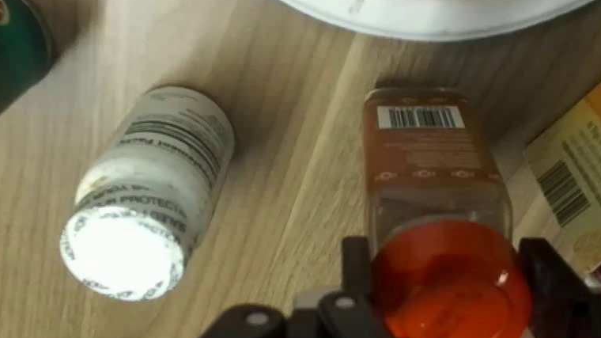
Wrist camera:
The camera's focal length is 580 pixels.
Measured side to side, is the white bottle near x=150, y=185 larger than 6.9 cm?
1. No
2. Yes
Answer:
1
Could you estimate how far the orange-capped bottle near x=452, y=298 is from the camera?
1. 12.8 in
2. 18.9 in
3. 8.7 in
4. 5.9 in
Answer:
4
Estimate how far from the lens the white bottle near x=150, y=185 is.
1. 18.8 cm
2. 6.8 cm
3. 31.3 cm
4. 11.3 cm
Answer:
1
